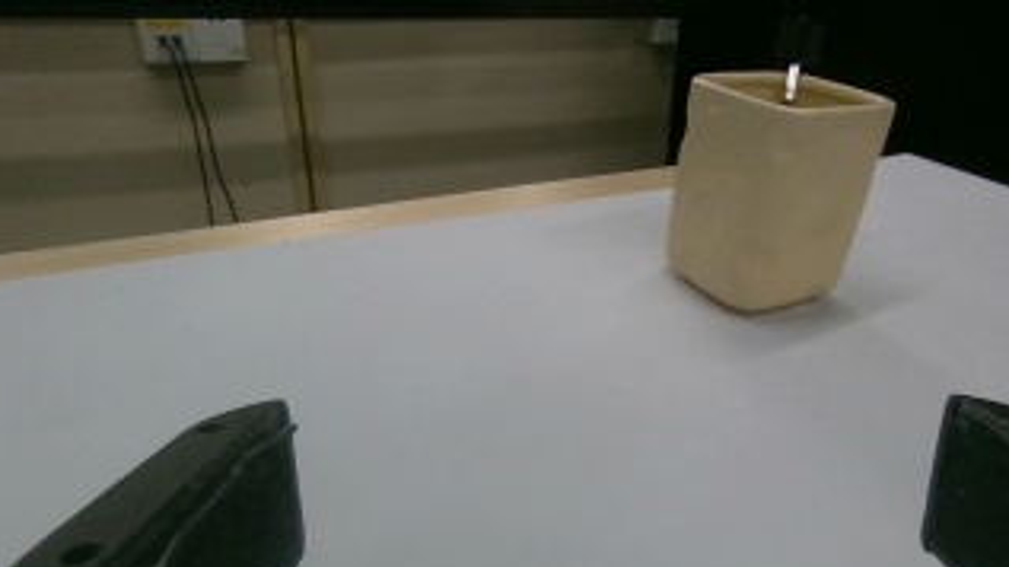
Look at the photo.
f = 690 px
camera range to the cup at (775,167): 32.4 centimetres
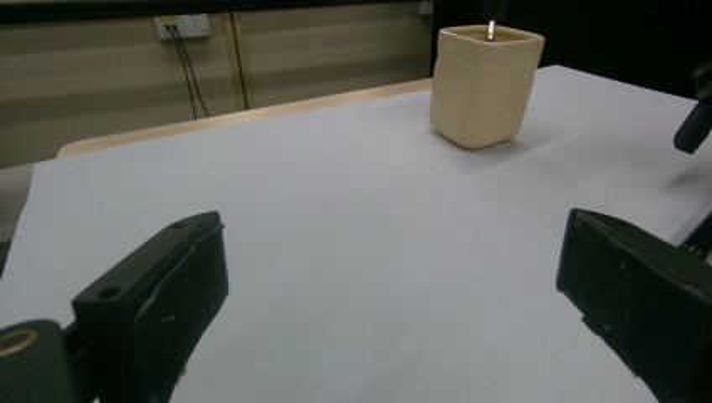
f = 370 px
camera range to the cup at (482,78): 33.7 centimetres
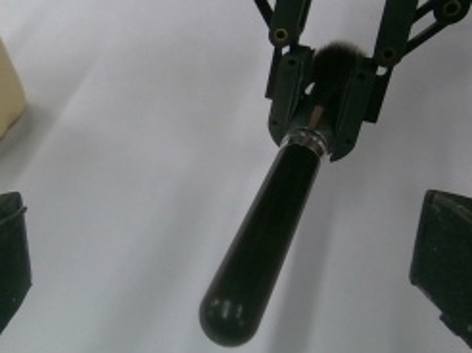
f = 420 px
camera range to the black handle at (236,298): 11.0 centimetres
